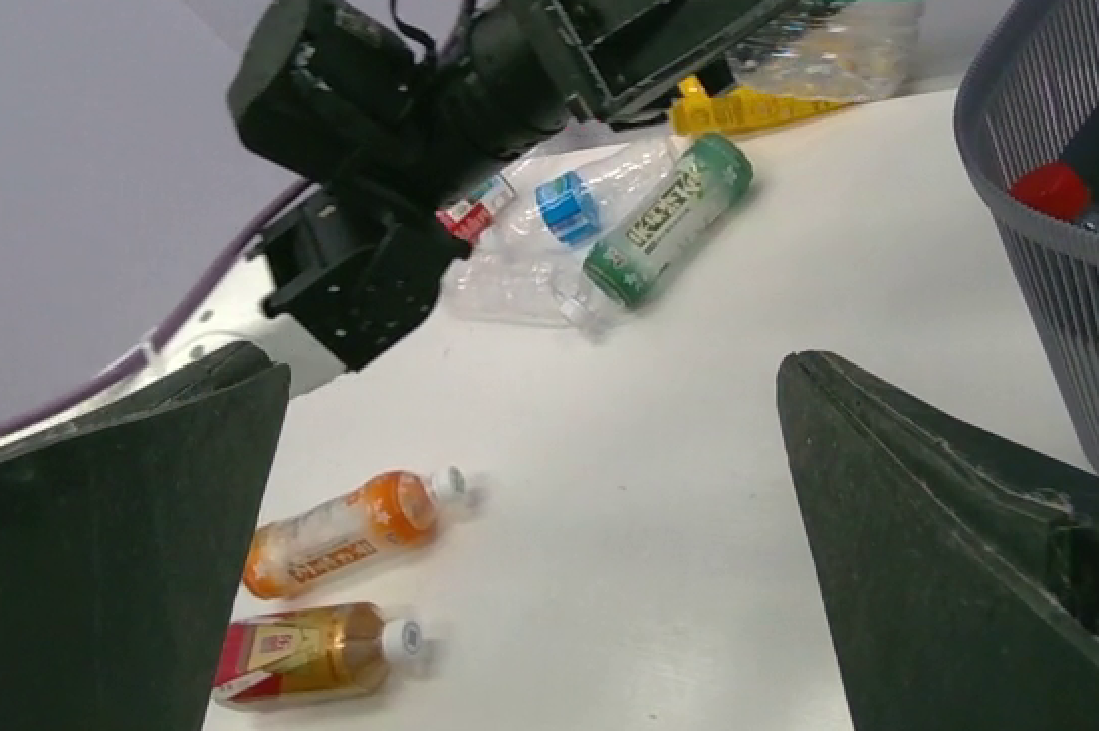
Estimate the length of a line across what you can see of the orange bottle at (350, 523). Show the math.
Real span ≈ 6.2 cm
Opposite edges: (340, 496), (367, 563)
Span in pixels = √((367 − 340)² + (563 − 496)²) = 72 px
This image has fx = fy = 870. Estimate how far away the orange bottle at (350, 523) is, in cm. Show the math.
Distance = focal length × real span / span in pixels = 870 × 6.2 / 72 = 74.9 cm
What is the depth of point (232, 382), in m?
0.126
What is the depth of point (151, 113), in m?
0.990
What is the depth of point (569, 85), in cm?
30.7
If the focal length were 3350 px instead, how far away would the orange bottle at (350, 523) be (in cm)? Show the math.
Distance = focal length × real span / span in pixels = 3350 × 6.2 / 72 = 288.5 cm
